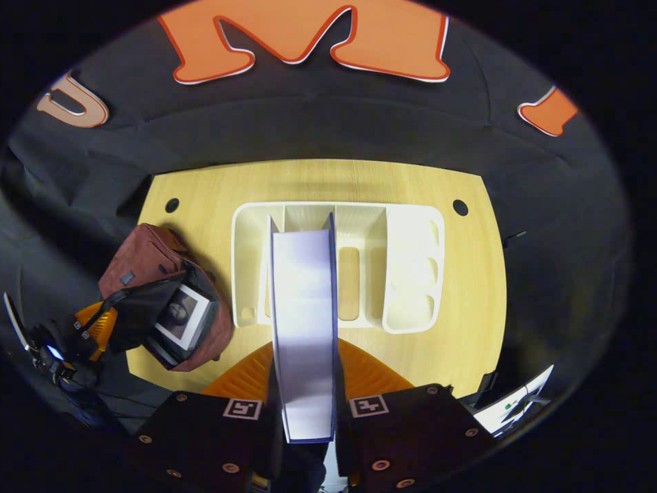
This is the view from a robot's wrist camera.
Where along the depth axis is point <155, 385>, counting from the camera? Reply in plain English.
I'd say 0.399 m.
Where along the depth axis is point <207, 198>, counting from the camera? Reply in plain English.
I'd say 0.560 m.
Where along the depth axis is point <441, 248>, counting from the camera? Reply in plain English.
I'd say 0.341 m.
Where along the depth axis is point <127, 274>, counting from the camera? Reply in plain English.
I'd say 0.382 m.
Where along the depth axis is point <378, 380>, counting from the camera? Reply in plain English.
I'd say 0.086 m.
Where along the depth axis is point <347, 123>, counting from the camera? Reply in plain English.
I'd say 0.356 m.
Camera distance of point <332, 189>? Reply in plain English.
Point <332, 189> sits about 0.568 m away.
